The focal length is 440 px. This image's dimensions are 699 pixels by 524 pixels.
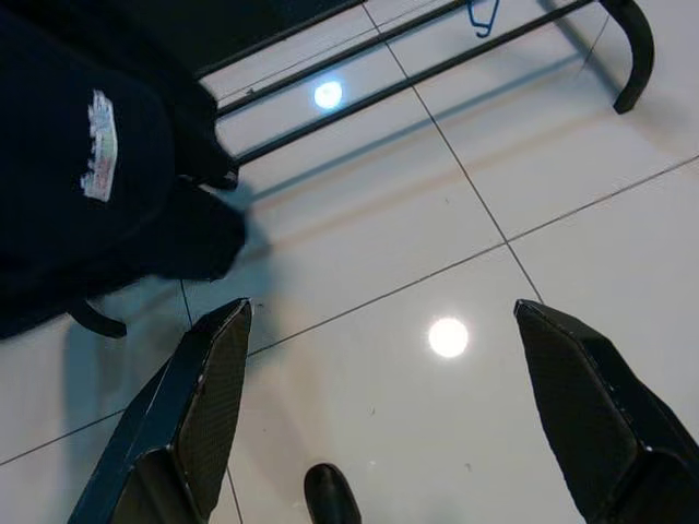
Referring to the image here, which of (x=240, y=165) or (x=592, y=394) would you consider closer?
(x=592, y=394)

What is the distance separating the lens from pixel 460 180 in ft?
2.509

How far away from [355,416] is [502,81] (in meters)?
0.644

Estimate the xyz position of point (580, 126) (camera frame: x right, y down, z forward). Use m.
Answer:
(0.399, -0.226, 0.762)

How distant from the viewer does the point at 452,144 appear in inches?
31.11

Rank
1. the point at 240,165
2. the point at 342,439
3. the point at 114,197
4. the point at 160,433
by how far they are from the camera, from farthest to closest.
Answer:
the point at 240,165 → the point at 342,439 → the point at 114,197 → the point at 160,433

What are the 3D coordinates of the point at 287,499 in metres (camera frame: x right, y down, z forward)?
(-0.089, 0.351, 0.637)

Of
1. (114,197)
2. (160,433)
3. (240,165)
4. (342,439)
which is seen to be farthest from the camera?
(240,165)

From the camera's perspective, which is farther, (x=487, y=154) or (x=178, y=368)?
(x=487, y=154)

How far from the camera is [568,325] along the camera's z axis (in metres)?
0.092

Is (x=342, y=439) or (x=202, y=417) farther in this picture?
(x=342, y=439)

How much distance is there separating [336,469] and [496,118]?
642mm

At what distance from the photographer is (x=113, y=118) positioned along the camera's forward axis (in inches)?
14.04

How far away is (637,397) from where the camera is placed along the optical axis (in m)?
0.074

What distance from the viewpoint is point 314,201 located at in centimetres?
80.2

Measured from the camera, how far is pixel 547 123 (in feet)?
2.543

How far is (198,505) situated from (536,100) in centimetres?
86.4

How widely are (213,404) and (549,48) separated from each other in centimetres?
93.0

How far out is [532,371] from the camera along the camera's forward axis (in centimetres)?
10.5

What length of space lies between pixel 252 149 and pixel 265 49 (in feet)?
0.770

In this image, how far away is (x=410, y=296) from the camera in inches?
27.90

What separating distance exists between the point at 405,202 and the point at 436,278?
0.488 feet

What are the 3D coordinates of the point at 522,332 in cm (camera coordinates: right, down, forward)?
(4.3, 1.9, 11.0)
